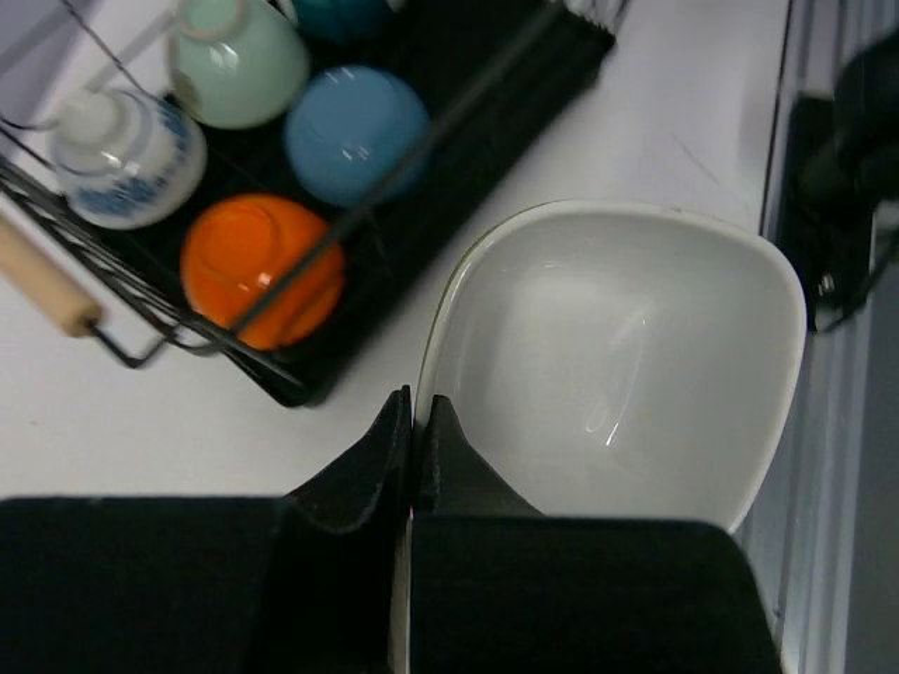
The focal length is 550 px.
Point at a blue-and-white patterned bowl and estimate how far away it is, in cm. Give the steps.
Location: (127, 150)
Edge pixels: (128, 90), (128, 228)
Size in the image = 228 − 90 = 138 px
Actual size ≈ 10.4 cm
Distance = focal length × actual size / size in the image = 550 × 10.4 / 138 = 41.4 cm
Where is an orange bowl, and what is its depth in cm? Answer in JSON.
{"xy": [250, 238], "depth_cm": 36.6}
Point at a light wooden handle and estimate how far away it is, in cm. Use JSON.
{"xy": [25, 266], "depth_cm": 23.1}
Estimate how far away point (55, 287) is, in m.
0.227
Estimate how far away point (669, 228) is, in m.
0.133
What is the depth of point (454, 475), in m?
0.089
